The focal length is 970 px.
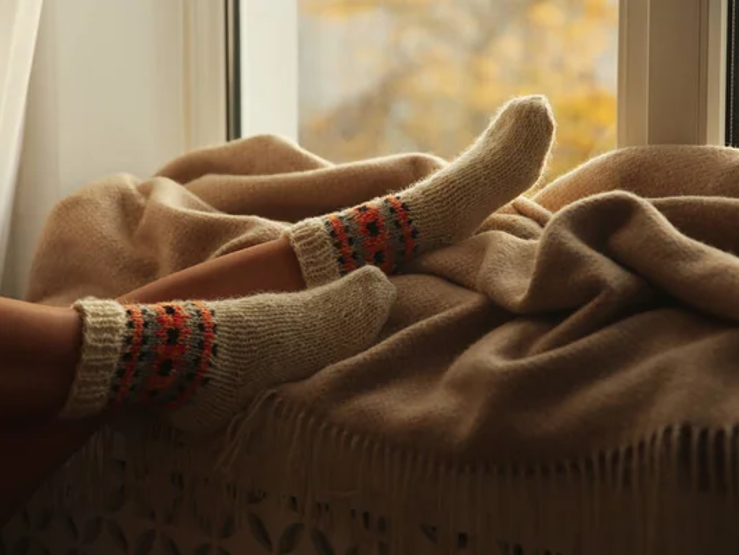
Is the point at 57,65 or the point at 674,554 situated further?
the point at 57,65

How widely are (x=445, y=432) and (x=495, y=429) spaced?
46 mm

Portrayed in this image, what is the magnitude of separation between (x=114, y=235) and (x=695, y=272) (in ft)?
2.40

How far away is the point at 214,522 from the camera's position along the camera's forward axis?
843 millimetres

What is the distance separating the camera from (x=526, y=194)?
48.9 inches

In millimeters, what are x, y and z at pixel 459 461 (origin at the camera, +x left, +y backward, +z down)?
(-66, -706, 134)

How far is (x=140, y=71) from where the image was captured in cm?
147

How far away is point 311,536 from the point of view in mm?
784

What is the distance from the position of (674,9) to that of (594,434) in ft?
1.95

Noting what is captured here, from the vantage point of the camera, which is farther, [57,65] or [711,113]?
[57,65]

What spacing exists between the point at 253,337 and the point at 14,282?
24.6 inches

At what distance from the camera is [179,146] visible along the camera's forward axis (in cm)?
153

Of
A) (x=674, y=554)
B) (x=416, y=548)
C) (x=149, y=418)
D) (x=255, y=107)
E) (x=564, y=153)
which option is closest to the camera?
(x=674, y=554)

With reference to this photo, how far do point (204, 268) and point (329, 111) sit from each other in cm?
61

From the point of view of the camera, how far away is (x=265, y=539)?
82 centimetres

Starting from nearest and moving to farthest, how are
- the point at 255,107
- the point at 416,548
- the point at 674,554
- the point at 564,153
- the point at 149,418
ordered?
1. the point at 674,554
2. the point at 416,548
3. the point at 149,418
4. the point at 564,153
5. the point at 255,107

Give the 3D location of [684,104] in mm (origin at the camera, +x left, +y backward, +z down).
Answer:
(-351, -1081, -193)

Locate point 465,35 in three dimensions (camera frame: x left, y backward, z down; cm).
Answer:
(-13, -134, -33)

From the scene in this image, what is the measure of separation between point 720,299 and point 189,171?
2.68ft

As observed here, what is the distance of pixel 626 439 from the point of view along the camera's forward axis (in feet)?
2.14

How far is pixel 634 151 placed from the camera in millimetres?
1025

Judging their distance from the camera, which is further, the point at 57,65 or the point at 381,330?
the point at 57,65

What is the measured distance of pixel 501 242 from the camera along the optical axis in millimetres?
942
